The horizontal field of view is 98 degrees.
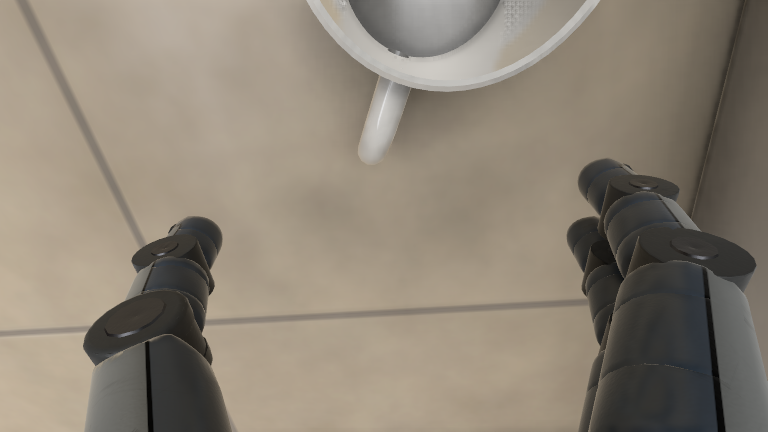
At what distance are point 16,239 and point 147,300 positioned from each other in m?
0.244

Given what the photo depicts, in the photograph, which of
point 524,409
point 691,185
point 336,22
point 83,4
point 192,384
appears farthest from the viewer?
point 524,409

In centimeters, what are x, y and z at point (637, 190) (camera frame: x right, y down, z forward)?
(6.8, -0.7, 9.1)

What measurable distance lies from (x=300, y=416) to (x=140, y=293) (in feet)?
0.945

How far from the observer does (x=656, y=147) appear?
7.67 inches

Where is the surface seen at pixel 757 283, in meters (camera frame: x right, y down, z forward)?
(0.194, 0.035, 0.176)

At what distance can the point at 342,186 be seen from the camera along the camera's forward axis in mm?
209

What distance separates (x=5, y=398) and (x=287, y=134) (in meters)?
0.383

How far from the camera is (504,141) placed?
0.194 metres

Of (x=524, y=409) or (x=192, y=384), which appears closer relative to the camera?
(x=192, y=384)

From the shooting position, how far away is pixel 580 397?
30.0cm

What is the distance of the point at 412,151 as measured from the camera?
19.8cm

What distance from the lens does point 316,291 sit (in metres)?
0.248

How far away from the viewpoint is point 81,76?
181 millimetres

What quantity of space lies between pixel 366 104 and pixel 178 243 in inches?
4.67

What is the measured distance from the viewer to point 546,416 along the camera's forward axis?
313 millimetres

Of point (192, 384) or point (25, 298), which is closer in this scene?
point (192, 384)

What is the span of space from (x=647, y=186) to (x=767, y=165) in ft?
0.433

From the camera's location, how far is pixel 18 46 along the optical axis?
175mm

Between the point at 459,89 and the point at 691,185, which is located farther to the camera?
the point at 691,185

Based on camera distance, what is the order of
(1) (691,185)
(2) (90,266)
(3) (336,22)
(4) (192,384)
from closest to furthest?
(4) (192,384)
(3) (336,22)
(1) (691,185)
(2) (90,266)

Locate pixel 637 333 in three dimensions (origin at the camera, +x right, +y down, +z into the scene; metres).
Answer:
(0.039, 0.018, 0.052)

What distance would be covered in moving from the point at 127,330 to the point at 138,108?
0.542ft
